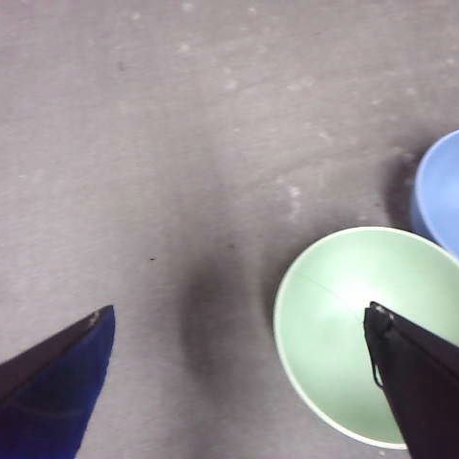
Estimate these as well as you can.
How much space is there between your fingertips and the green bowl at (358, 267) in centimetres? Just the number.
24.6
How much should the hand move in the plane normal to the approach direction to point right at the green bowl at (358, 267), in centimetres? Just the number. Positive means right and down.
[9.7, 8.2]
